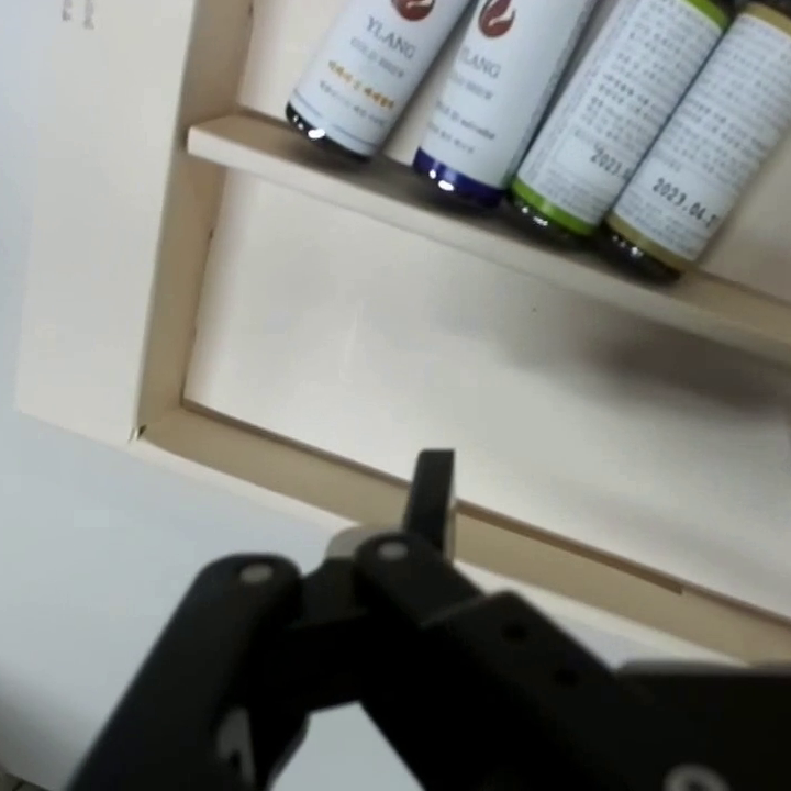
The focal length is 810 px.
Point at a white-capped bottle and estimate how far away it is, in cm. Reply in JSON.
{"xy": [654, 45], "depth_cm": 17.5}
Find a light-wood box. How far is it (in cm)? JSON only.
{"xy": [292, 327], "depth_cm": 23.3}
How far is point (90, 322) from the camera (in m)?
0.213
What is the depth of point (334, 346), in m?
0.233
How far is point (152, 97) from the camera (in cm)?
19.0
